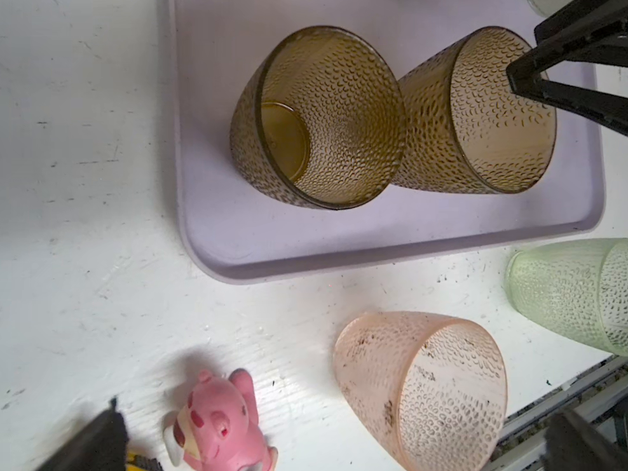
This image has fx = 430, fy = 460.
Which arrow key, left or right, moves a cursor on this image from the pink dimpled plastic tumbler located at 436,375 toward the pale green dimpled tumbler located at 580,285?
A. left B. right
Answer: B. right
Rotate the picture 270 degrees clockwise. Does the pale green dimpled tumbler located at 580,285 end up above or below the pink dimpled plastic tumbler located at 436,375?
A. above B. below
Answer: A. above
